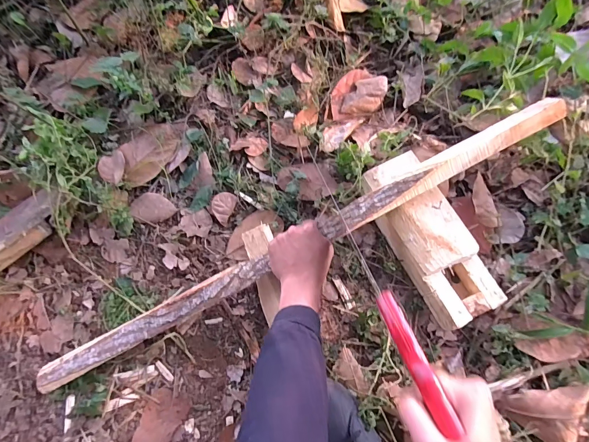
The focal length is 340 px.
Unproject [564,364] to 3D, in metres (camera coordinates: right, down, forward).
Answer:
(0.387, 0.205, 0.494)

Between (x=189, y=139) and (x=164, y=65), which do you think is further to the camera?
(x=164, y=65)

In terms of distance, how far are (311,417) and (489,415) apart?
152 mm

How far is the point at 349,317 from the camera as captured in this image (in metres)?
0.547

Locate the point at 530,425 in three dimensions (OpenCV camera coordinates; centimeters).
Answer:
(32.2, 27.8, 46.9)

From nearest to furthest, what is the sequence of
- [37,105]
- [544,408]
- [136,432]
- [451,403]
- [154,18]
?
[451,403]
[544,408]
[136,432]
[37,105]
[154,18]

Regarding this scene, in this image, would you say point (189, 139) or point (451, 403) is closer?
point (451, 403)

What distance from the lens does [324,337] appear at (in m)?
0.539

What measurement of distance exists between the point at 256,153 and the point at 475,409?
46.8 cm

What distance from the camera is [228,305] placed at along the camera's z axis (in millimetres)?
550

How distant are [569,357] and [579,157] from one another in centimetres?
31.8

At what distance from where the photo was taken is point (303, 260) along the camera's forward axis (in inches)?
18.95

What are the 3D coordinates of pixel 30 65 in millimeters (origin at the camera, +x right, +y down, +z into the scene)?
(-506, -297, 661)

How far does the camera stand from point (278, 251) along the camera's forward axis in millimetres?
495

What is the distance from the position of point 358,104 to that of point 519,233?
34.8cm

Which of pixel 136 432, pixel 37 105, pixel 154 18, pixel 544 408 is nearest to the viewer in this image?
pixel 544 408

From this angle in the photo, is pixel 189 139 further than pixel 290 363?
Yes

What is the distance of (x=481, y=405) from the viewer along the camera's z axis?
297 mm

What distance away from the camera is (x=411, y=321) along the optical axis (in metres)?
0.533

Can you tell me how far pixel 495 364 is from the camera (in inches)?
19.87

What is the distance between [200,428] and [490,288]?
0.473 meters

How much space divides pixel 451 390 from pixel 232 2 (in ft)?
2.319

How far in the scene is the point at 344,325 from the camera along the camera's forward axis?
1.788 feet
